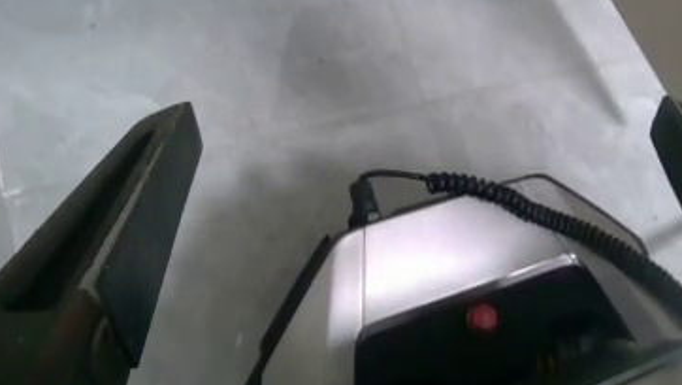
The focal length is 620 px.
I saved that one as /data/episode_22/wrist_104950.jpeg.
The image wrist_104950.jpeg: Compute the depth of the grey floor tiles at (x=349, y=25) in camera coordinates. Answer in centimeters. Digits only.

85

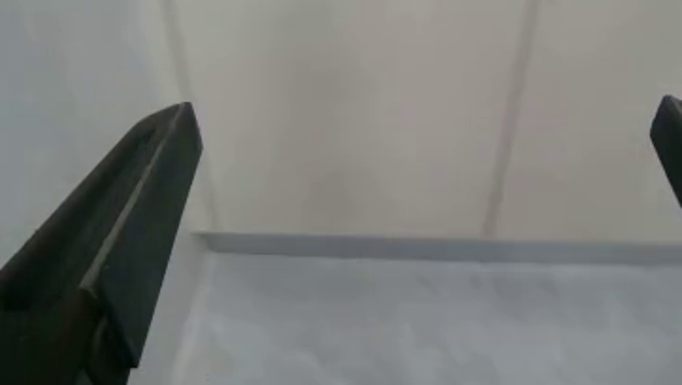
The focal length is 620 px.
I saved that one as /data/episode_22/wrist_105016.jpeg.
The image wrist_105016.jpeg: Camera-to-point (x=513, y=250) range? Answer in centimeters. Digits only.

97

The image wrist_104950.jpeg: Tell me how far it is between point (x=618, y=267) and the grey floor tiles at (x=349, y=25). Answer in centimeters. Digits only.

48

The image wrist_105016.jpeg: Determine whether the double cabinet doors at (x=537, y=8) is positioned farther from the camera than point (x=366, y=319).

No

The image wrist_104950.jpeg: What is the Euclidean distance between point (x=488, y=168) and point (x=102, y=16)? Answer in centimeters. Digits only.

55

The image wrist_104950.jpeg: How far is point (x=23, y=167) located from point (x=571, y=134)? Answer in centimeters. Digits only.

73

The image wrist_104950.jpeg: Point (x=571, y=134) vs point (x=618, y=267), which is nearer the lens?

point (x=618, y=267)

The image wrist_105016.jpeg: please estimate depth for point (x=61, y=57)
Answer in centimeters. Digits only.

53

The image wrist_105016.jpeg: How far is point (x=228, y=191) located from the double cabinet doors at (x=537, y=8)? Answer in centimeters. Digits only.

45

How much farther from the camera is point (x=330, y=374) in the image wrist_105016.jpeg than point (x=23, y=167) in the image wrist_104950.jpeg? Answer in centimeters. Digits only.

13

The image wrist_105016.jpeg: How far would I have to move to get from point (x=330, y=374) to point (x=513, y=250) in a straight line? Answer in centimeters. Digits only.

35

